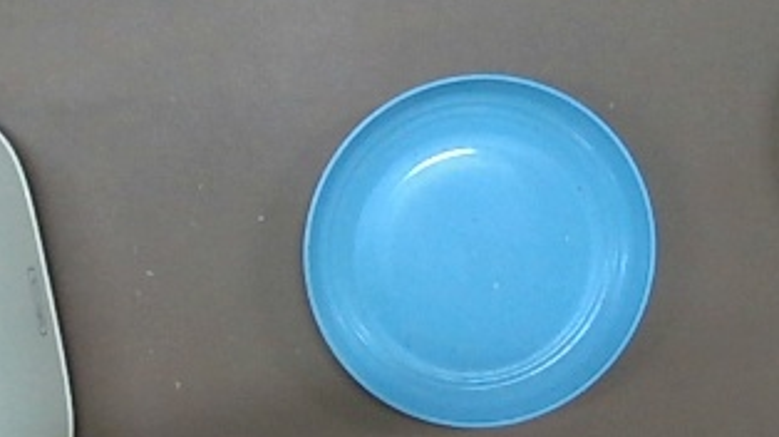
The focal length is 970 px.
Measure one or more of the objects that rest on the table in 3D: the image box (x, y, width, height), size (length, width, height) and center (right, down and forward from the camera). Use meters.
- blue plate: [305, 74, 350, 353], [0.195, 0.194, 0.019], [0.050, 0.021, 0.564] m

